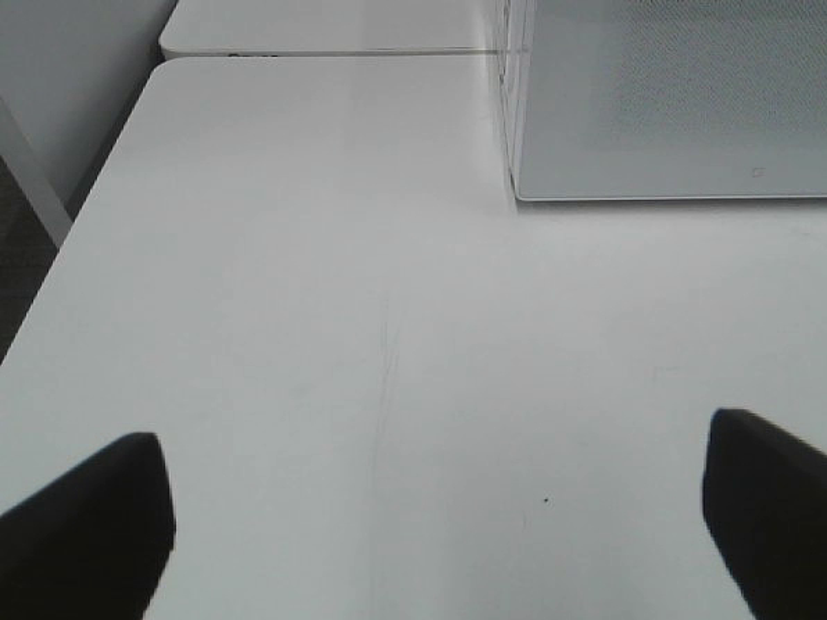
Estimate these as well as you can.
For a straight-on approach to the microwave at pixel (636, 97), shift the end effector 13.6 centimetres to the right and 3.7 centimetres up.
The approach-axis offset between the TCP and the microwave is 37.5 centimetres.
